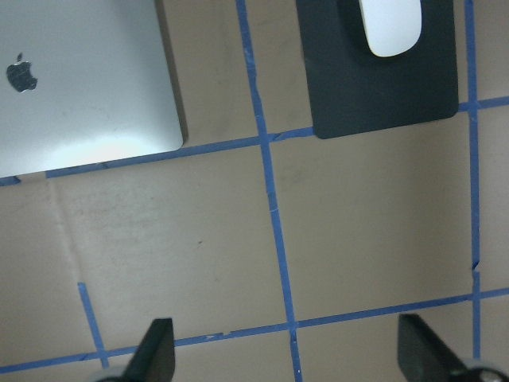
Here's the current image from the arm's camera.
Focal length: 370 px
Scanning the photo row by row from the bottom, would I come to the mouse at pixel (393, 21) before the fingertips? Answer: no
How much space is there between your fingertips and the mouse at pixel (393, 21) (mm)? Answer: 334 mm
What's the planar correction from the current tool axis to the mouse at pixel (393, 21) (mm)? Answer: right 125 mm, up 203 mm
